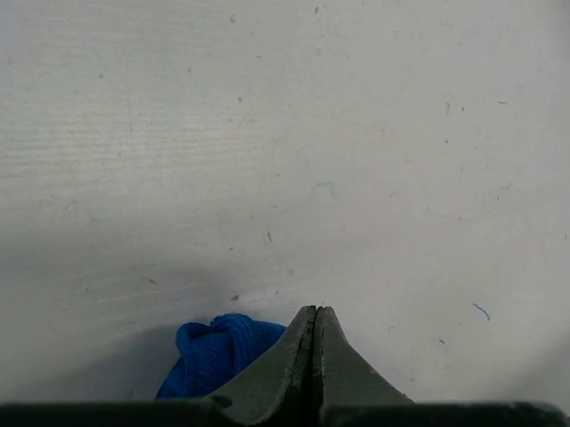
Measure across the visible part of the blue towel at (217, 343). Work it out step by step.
True size ≈ 4.2 cm
Endpoints: (159, 389), (250, 318)
Apparent size = √((250 − 159)² + (389 − 318)²) = 115 px
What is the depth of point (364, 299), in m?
0.217
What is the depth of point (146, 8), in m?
0.147
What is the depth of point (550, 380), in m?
0.355
